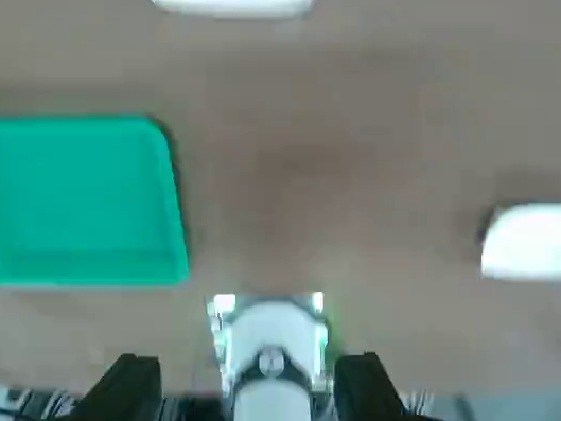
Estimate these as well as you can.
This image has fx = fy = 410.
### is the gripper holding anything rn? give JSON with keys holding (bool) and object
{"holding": false, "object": null}

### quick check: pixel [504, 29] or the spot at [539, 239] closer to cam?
pixel [504, 29]

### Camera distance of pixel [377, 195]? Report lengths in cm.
57.4

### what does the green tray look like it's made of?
It looks like it's made of plastic.

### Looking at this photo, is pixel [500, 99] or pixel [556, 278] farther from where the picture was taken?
pixel [556, 278]

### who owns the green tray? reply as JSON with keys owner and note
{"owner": null, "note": "can't tell the owner from a photo"}

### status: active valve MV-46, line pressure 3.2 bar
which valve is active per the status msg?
MV-46

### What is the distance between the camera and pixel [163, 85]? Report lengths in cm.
49.6

